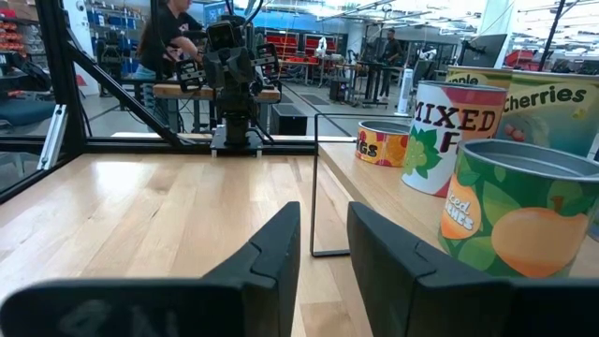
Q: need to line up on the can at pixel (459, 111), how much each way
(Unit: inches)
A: 4.1 inches right, then 0.7 inches up.
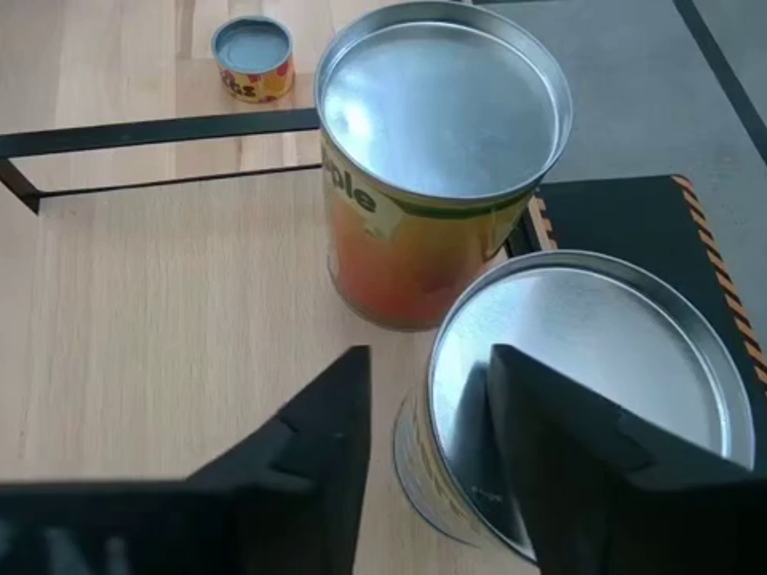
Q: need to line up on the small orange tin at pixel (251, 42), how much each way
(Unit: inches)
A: 4.9 inches left, then 3.8 inches up.
